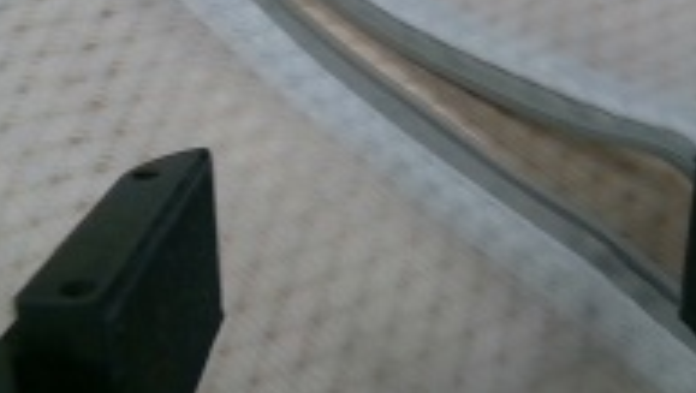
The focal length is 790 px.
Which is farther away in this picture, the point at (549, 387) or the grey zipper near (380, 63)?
The grey zipper near (380, 63)
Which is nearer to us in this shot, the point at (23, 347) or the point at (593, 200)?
The point at (23, 347)
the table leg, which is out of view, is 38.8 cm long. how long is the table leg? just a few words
38.8 cm long
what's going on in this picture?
a blurry close-up from a gripper camera shows pale, dotted fabric with a grey-edged opening that looks like an undone zipper, and black gripper fingers at the edges.
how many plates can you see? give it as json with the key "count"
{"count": 0}
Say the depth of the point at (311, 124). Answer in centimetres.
Approx. 14.3 centimetres
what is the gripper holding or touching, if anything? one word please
nothing
